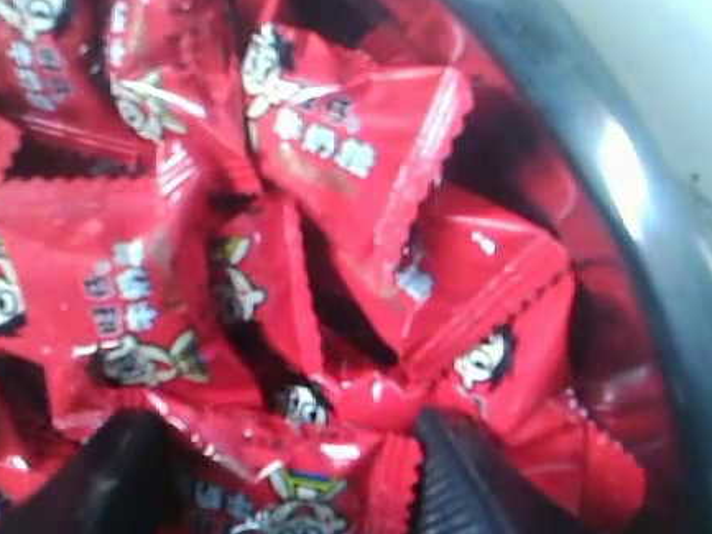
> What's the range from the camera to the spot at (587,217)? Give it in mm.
95 millimeters from the camera.
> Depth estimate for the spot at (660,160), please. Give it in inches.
Roughly 3.5 inches.
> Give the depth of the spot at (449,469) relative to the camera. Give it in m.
Its depth is about 0.100 meters.
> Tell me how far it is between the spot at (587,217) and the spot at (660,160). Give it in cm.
Looks like 1.0 centimeters.
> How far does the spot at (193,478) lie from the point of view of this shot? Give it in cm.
Maybe 11.3 centimeters.
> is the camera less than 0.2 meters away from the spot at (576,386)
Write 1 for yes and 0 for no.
1
